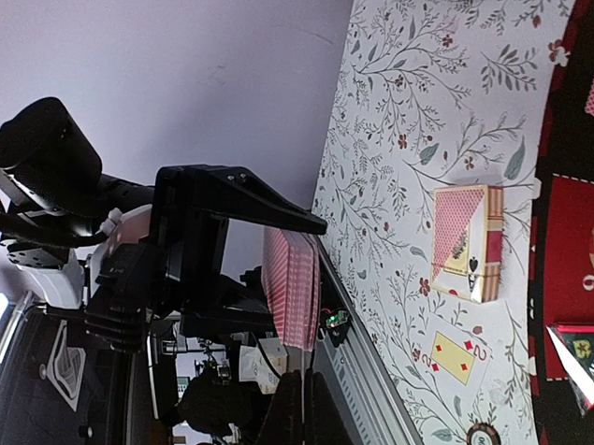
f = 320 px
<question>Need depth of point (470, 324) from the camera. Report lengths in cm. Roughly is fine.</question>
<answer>24 centimetres</answer>
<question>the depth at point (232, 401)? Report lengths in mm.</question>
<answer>2615 millimetres</answer>
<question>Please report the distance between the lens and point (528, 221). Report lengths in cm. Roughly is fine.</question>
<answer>19 centimetres</answer>
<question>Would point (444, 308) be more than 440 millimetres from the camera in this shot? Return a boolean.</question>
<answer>False</answer>
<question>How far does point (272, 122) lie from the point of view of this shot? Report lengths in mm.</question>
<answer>596 millimetres</answer>
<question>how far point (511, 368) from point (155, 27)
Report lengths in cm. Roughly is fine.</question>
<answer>66 centimetres</answer>
